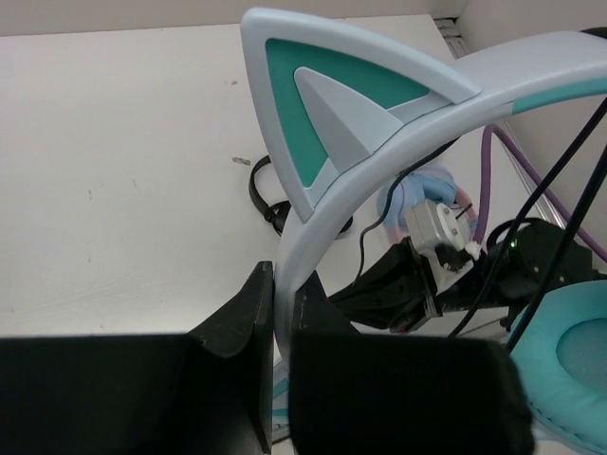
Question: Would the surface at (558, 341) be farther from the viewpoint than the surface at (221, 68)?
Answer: no

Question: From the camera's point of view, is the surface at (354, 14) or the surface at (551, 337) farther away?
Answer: The surface at (354, 14) is more distant.

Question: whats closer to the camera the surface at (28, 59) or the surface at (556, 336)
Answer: The surface at (556, 336) is the nearer one.

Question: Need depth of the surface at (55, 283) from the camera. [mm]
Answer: Depth: 504 mm.

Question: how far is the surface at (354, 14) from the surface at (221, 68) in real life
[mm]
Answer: ~338 mm

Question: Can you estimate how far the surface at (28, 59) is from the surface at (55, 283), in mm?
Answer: Roughly 392 mm in a straight line.

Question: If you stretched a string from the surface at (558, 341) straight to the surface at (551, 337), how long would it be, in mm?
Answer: Roughly 3 mm.

